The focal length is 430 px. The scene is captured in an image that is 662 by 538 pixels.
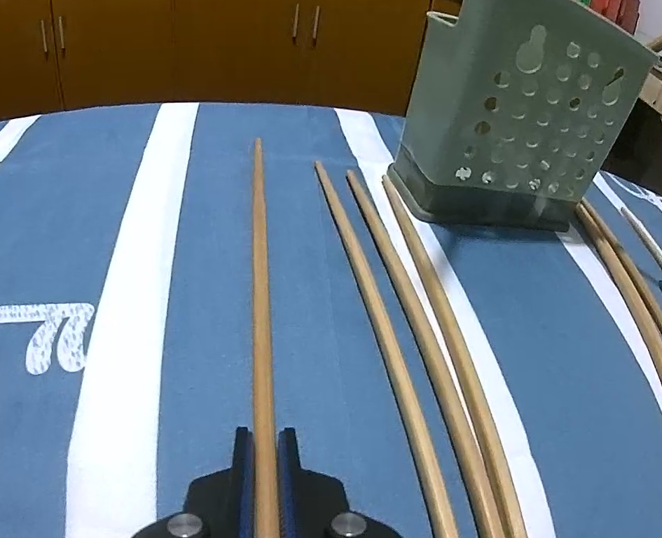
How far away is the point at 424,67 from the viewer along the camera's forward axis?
211mm

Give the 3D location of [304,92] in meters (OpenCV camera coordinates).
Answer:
(-0.070, -0.580, 1.328)

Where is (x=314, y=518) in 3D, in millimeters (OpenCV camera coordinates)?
(-2, 48, 74)

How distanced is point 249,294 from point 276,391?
1.82 inches

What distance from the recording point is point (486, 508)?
118mm

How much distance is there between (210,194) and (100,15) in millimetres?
1224

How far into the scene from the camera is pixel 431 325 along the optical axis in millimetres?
180

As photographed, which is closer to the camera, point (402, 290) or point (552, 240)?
point (402, 290)

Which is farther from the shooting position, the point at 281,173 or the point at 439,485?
the point at 281,173

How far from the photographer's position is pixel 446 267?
21.0 centimetres

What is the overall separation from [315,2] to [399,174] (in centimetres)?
114.7

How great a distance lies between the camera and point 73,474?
102 mm

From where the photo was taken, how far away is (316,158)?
10.49 inches

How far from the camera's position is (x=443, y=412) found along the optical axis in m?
0.146

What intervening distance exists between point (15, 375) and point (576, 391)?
0.231 meters

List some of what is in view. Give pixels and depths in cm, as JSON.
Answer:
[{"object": "long wooden chopstick", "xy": [262, 315], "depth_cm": 16.2}, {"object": "green perforated utensil holder", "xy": [520, 112], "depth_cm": 19.7}]

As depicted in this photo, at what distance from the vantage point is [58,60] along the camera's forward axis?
1041mm

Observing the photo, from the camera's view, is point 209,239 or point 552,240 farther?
point 552,240
